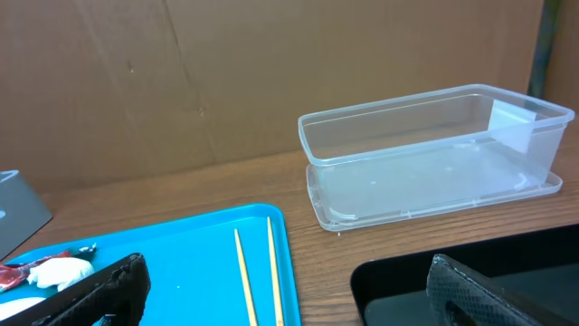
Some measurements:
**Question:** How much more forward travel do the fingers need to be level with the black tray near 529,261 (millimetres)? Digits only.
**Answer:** 141

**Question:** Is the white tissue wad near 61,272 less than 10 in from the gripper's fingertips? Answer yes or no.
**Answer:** no

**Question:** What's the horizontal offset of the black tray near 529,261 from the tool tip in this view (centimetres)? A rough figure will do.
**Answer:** right: 23

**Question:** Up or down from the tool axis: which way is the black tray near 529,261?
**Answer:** down

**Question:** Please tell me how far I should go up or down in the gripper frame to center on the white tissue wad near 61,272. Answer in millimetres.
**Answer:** down: 195

